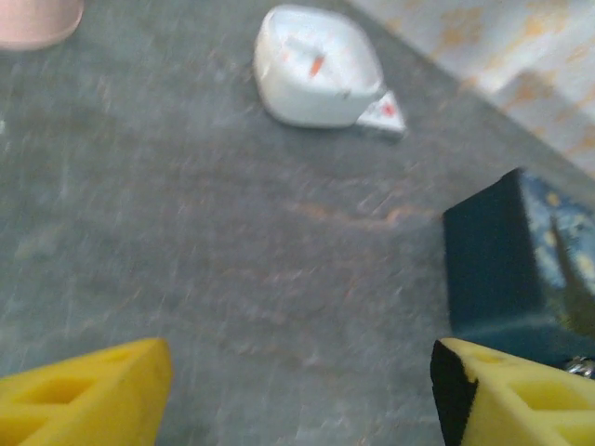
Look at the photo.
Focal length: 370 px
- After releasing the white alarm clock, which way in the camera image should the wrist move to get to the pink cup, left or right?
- Left.
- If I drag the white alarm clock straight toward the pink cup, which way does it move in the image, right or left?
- Left.
